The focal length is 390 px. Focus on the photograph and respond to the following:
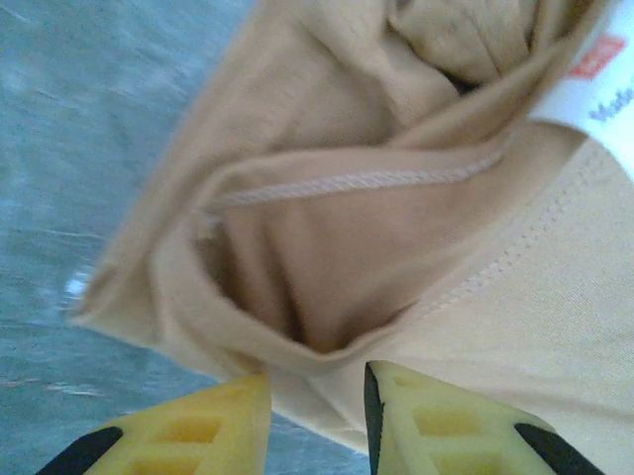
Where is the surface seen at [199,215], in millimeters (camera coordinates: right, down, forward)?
(-30, -6, 105)

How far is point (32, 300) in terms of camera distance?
0.106m

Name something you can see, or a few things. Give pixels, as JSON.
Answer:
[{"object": "white label", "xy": [594, 99]}]

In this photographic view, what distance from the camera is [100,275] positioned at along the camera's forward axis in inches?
4.21

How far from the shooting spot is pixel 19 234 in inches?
3.98

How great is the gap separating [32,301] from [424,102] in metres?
0.123

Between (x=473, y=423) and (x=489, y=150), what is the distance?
0.253 ft

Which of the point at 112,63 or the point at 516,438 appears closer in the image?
the point at 516,438

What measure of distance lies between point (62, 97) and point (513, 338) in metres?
0.149

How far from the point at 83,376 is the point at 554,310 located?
150 millimetres

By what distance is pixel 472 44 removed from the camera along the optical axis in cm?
10.7

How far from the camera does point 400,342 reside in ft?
0.400

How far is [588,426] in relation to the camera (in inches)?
5.63

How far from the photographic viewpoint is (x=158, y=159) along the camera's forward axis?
0.102m

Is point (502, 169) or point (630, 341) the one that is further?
point (630, 341)

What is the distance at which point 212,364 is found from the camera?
0.373ft

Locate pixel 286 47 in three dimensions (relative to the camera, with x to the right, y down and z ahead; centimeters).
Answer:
(-0.7, -5.0, 10.0)

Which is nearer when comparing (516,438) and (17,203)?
(516,438)
